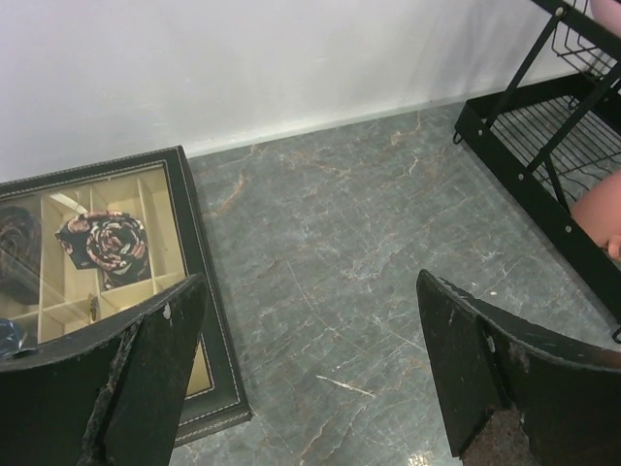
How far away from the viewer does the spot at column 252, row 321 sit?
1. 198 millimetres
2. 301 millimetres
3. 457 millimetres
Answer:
3
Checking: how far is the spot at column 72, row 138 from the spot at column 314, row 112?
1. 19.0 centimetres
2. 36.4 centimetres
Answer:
2
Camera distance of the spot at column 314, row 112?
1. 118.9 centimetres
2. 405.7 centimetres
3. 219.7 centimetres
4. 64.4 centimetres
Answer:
4
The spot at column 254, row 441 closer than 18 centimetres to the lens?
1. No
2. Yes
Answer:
1
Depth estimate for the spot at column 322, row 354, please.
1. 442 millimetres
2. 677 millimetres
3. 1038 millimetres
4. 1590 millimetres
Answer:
1
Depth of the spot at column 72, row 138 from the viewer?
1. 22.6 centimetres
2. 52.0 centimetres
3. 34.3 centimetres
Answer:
2
